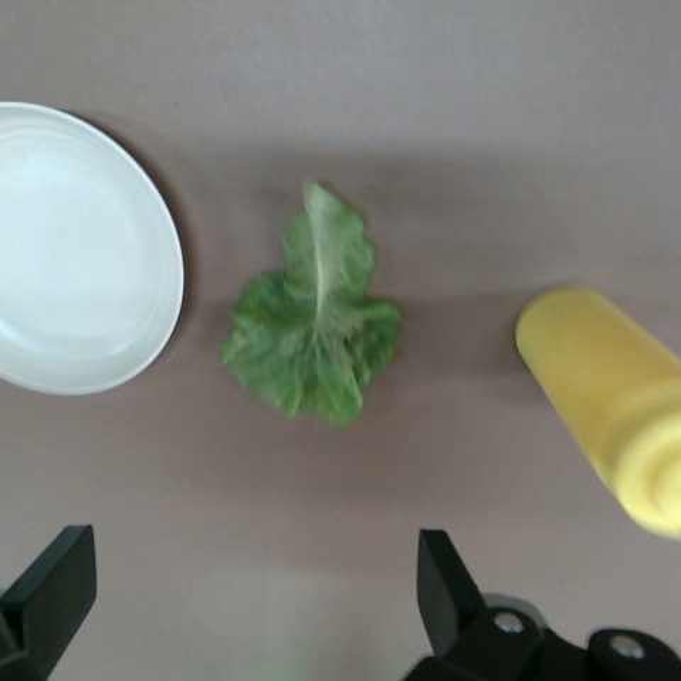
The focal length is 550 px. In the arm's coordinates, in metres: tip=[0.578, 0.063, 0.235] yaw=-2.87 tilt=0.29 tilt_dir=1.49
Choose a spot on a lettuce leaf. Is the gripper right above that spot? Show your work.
Lettuce leaf: pixel (314, 314)
Spot straight below the gripper: (312, 305)
Offset right in the picture ≈ 0.002 m
Offset up in the picture ≈ -0.006 m
Picture right, in the arm's axes = (cos(yaw), sin(yaw)) = (cos(-2.87), sin(-2.87)) = (-0.963, -0.268)
Picture up, in the arm's axes = (-sin(yaw), cos(yaw)) = (0.268, -0.963)
Move = offset right × picture right + offset up × picture up = 0.002 × (-0.963, -0.268) + (-0.006) × (0.268, -0.963) = (-0.004, 0.005) m
Target = tip + move = (0.578, 0.063) + (-0.004, 0.005) = (0.574, 0.068) m
Distance to move = √((-0.004)² + 0.005²) = 0.006 m
Lined up (within 0.02 m)? 0.006 < 0.02, so yes
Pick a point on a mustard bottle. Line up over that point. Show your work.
Mustard bottle: pixel (629, 412)
Spot straight below the gripper: (312, 305)
Offset right in the picture ≈ 0.148 m
Offset up in the picture ≈ -0.003 m
Picture right, in the arm's axes = (cos(yaw), sin(yaw)) = (cos(-2.87), sin(-2.87)) = (-0.963, -0.268)
Picture up, in the arm's axes = (-sin(yaw), cos(yaw)) = (0.268, -0.963)
Move = offset right × picture right + offset up × picture up = 0.148 × (-0.963, -0.268) + (-0.003) × (0.268, -0.963) = (-0.143, -0.037) m
Target = tip + move = (0.578, 0.063) + (-0.143, -0.037) = (0.435, 0.026) m
Distance to move = √((-0.143)² + (-0.037)²) = 0.148 m
Already lined up (within 0.02 m)? 0.148 ≥ 0.02, so no
